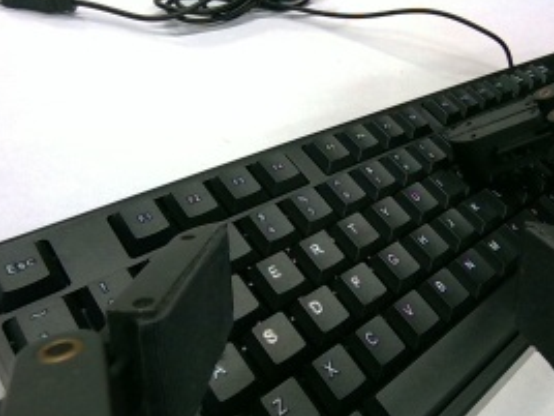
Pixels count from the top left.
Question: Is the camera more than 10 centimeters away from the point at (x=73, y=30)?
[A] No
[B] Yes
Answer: B

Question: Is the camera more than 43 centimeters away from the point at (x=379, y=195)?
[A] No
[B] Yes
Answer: A

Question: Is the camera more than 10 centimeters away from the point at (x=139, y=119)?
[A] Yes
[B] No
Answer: A

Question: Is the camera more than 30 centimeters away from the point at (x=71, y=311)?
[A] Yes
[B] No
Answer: B

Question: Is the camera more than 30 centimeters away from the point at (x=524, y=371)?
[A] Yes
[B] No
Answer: B

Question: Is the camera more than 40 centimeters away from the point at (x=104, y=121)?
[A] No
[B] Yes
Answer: A

